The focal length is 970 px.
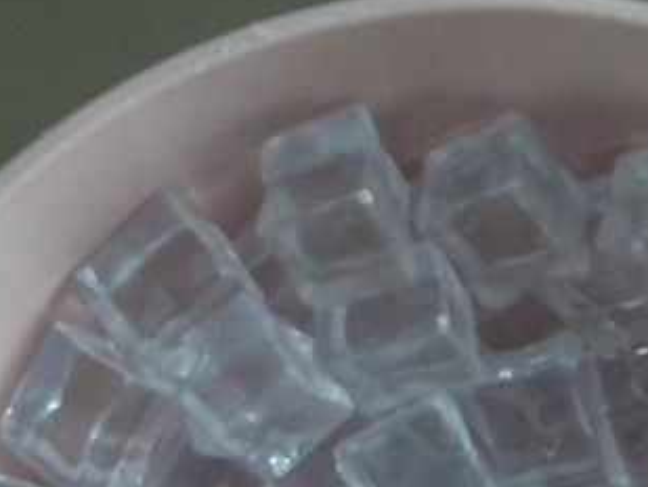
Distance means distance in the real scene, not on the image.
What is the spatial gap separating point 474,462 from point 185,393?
0.05 m

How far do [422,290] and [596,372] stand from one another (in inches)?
1.36

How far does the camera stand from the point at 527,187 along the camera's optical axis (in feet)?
0.55

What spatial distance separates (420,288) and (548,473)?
1.57 inches

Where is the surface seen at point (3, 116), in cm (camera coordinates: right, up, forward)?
(-7.8, 3.1, 23.5)

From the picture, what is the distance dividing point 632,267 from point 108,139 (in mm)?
92

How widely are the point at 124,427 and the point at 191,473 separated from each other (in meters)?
0.01

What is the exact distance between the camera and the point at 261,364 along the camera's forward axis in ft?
0.56

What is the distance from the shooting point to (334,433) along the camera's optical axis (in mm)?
174

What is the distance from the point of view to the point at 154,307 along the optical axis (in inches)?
6.75

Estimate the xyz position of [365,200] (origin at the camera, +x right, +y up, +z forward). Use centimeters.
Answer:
(0.7, 0.7, 16.9)

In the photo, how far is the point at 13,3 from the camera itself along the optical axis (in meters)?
0.24

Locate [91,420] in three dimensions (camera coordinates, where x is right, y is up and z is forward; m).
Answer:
(-0.042, -0.032, 0.171)

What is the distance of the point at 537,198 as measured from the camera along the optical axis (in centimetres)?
16.9

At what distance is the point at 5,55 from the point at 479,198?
0.428 feet

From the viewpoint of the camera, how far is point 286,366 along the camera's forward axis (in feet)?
0.56

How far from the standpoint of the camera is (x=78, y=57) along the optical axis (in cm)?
23.8

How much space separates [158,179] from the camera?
6.63 inches

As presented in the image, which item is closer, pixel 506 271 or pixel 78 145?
pixel 78 145
